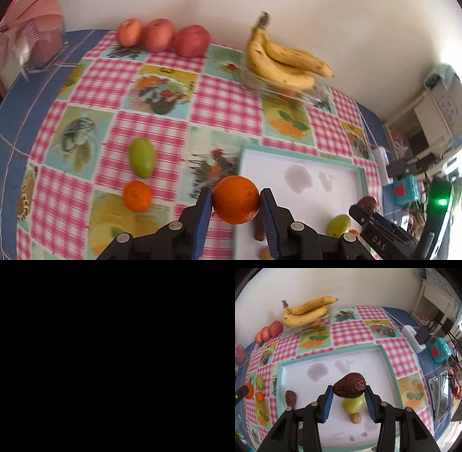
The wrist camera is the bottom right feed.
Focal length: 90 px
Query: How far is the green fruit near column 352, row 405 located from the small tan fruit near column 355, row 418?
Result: around 3 cm
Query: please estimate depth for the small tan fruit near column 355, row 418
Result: around 15 cm
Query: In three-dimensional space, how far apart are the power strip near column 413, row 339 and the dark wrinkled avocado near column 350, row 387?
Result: around 29 cm
